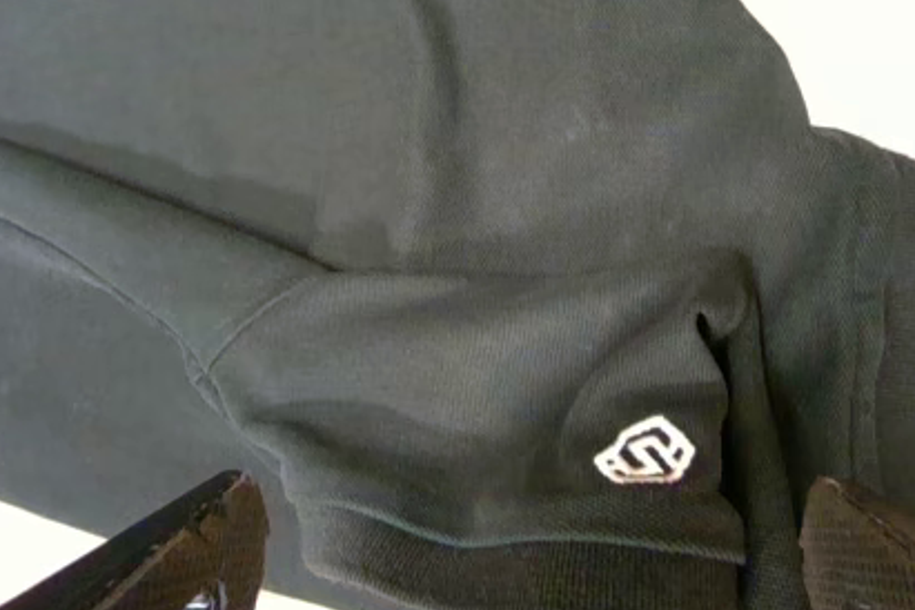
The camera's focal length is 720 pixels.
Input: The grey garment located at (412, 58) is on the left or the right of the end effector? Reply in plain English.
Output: Left, I think.
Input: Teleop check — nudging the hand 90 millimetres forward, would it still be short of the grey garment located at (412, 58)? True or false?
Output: True
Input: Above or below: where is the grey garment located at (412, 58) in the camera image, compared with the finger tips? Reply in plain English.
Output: In the camera image, the grey garment located at (412, 58) is above the finger tips.
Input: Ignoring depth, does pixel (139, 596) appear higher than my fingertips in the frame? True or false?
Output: False.
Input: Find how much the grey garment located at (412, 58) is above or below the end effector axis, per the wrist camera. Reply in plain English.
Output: Just 31 millimetres up.
